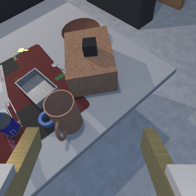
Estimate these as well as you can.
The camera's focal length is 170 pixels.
Q: please estimate depth for the mug located at (60, 106)
A rough figure will do.
A: 0.49 meters.
Q: Does the box located at (90, 68) lie farther from the camera than the key located at (56, 65)? True or false?
A: False.
Q: ok so the bottle located at (4, 123) and point (141, 181), which one is further away from the camera in this shot
A: Point (141, 181).
